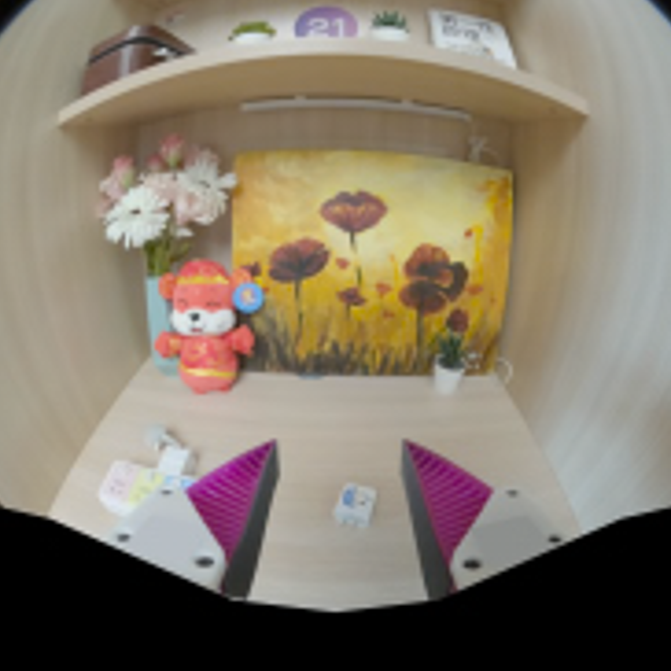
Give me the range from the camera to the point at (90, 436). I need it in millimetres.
413 millimetres
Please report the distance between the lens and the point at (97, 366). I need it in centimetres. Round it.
46 centimetres
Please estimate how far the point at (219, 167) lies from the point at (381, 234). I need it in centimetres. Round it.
33 centimetres
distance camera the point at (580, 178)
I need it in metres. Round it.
0.30 metres
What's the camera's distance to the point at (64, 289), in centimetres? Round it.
36 centimetres
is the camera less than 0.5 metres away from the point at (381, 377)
nope
